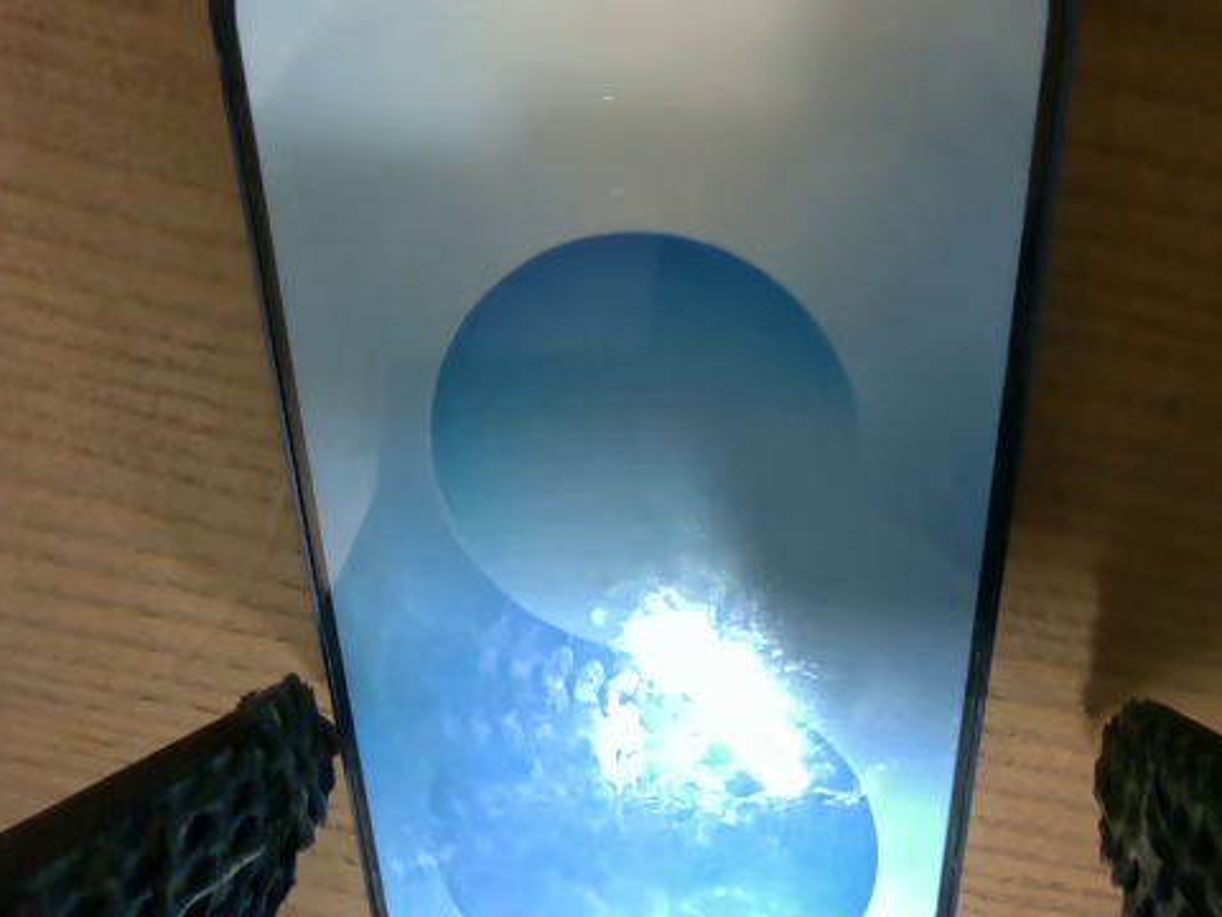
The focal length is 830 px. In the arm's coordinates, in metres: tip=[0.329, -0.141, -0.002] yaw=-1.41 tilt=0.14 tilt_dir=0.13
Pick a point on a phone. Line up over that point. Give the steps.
Phone: at (645, 225)
Spot straight below the gripper: (702, 748)
Error right in the image ~ -0.006 m
Error up in the image ~ 0.059 m
Image right, in the arm's axes = (cos(yaw), sin(yaw)) = (cos(-1.41), sin(-1.41)) = (0.160, -0.987)
Image up, in the arm's axes = (-sin(yaw), cos(yaw)) = (0.987, 0.160)
Move = error right * image right + error up * image up = -0.006 * (0.160, -0.987) + 0.059 * (0.987, 0.160) = (0.057, 0.015) m
Target = tip + move = (0.329, -0.141) + (0.057, 0.015) = (0.386, -0.126) m
Distance to move = sqrt(0.057**2 + 0.015**2) = 0.059 m
Lined up before moving (within 0.02 m)? 0.059 >= 0.02, so no
